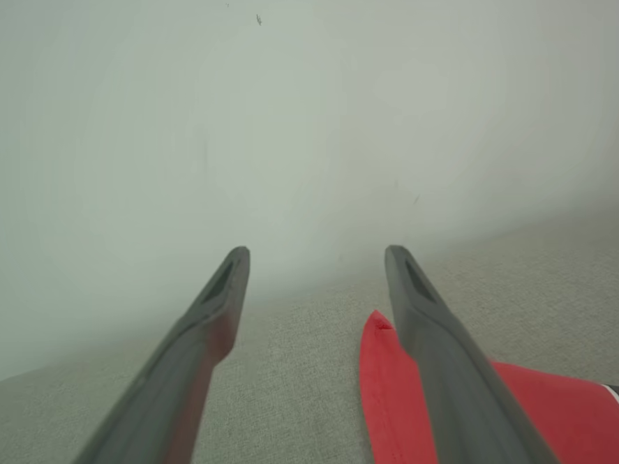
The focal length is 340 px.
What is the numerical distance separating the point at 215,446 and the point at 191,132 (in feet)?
1.032

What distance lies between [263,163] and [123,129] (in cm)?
15.6

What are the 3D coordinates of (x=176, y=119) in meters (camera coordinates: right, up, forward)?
(-0.146, 0.123, 0.378)

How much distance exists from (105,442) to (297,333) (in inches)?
10.02

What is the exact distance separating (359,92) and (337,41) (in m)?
0.061

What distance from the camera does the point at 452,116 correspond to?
46.2 cm

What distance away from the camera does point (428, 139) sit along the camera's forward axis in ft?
1.536

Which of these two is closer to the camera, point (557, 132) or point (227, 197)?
point (227, 197)

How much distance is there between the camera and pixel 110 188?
15.33 inches

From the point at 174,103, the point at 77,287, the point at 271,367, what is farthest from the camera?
the point at 77,287

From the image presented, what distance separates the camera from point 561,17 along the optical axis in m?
0.433

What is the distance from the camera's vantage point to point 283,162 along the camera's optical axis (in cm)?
43.0

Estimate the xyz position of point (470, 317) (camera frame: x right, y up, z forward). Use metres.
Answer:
(0.145, -0.077, 0.300)

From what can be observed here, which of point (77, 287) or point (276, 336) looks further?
point (77, 287)

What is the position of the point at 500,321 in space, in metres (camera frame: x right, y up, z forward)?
(0.169, -0.079, 0.292)

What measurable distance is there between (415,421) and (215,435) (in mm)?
133

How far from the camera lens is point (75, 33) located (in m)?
0.321

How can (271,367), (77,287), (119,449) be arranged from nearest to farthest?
(119,449), (271,367), (77,287)

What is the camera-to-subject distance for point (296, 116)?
1.347ft

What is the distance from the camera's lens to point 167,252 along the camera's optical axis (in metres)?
0.441

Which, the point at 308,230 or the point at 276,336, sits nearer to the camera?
the point at 276,336

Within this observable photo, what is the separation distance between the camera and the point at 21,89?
32.8cm

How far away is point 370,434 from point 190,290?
33.7 centimetres
